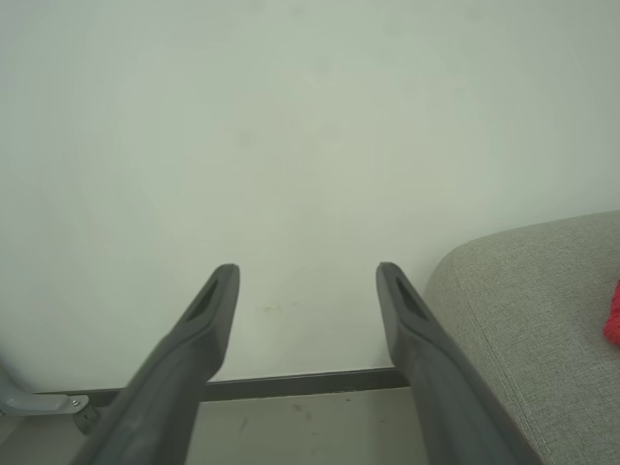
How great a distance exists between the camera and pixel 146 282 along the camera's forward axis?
1.940 ft

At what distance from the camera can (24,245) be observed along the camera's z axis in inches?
23.25

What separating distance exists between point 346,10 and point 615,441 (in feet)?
1.453

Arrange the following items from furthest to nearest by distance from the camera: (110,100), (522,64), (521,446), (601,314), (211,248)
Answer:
(211,248)
(110,100)
(522,64)
(601,314)
(521,446)

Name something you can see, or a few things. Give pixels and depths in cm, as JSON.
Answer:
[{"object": "grey seat", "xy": [534, 324], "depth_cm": 25.6}]

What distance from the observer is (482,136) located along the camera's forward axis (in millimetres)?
429

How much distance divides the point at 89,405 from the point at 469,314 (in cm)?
76.6

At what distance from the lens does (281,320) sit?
0.592 meters

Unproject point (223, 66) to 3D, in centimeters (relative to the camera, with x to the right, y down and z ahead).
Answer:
(-10.4, -19.9, 43.9)

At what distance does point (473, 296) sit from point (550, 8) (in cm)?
31.6

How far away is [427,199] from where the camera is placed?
0.471 metres

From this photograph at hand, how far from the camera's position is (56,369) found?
0.714 meters

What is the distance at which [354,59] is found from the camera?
0.417 m

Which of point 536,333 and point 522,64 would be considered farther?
point 522,64

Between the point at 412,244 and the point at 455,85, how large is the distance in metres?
0.209

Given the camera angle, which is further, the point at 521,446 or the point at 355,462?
the point at 355,462

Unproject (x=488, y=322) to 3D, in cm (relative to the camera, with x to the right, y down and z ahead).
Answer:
(15.4, 7.7, 28.7)

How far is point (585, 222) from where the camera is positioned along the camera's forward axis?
371mm
